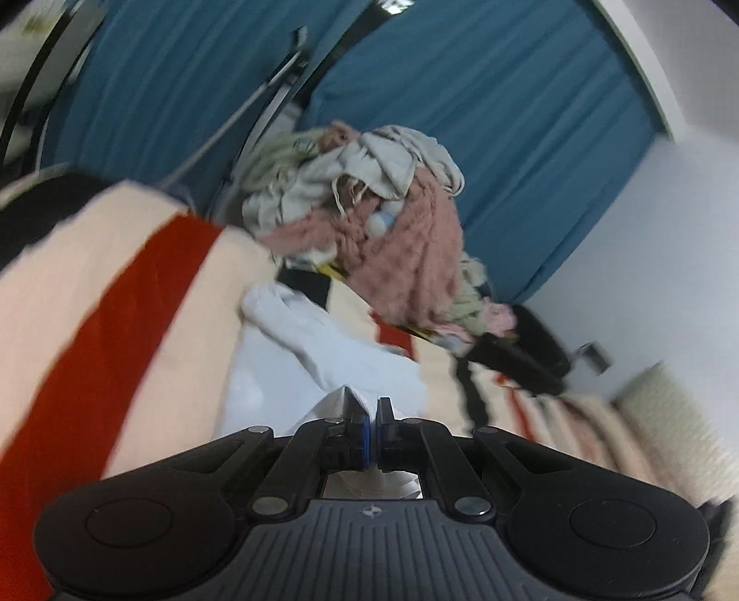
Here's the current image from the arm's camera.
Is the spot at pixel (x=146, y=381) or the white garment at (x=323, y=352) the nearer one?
spot at pixel (x=146, y=381)
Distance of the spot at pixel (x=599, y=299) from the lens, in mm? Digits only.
1599
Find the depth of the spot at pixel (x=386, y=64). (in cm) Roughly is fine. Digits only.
120
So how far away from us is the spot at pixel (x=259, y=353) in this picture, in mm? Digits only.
373
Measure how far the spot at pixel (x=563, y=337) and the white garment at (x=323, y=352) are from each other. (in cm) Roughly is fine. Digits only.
173
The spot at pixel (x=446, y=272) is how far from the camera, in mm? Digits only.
1200
